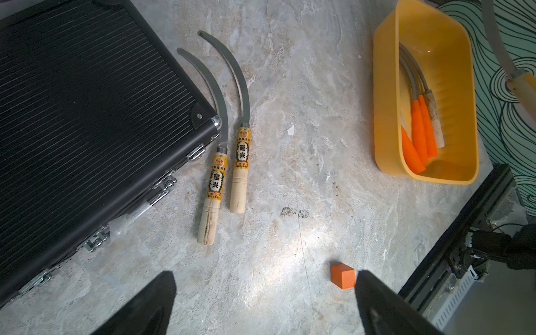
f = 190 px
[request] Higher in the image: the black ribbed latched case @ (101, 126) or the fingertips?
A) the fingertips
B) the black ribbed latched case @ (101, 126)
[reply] B
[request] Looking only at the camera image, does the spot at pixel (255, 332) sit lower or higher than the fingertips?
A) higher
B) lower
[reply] B
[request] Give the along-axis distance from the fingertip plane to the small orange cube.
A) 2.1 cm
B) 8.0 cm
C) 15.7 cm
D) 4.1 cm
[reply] C
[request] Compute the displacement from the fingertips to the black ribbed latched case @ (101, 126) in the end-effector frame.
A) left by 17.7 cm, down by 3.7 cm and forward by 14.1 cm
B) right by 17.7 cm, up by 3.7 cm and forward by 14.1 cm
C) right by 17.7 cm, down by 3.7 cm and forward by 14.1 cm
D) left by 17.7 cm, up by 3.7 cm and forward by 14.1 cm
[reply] D
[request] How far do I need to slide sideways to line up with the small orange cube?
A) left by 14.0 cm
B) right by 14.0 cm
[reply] B
